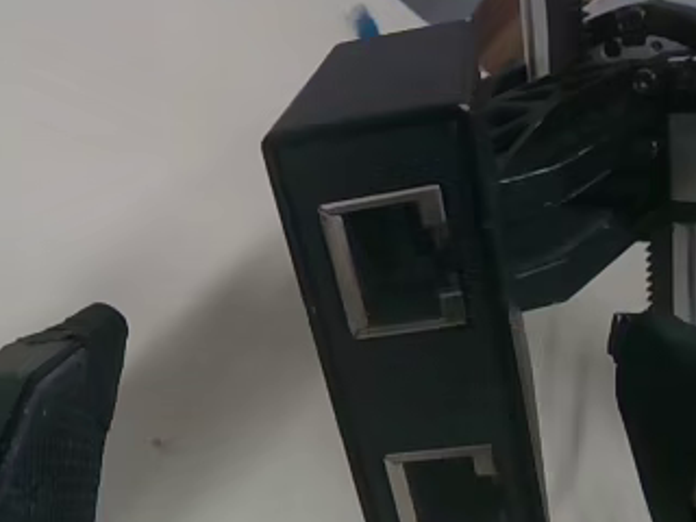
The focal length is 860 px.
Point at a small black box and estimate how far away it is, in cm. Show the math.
Pixel: (379, 164)
Edges: (316, 341), (513, 308)
Apparent size = √((513 - 316)² + (341 - 308)²) = 200 px
Real size ≈ 2.3 cm
Distance from the camera = focal length × real size / apparent size = 860 × 2.3 / 200 = 9.9 cm
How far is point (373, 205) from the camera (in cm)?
9.1
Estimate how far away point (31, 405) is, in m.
0.071
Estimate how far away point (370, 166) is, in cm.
9.0
